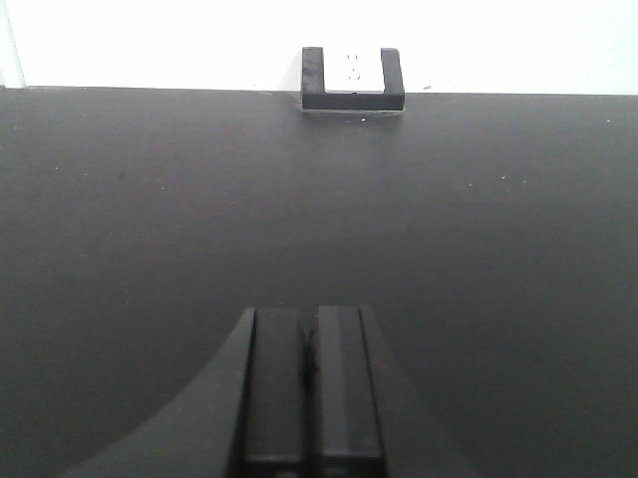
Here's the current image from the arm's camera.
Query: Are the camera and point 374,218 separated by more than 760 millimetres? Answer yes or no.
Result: No.
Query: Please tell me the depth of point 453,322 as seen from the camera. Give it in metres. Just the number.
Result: 0.337
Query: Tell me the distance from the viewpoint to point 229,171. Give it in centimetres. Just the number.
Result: 52.9
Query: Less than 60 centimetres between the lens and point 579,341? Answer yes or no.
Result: Yes.
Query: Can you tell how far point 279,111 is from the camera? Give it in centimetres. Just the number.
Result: 69.9
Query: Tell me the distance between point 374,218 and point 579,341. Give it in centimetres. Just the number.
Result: 19.1
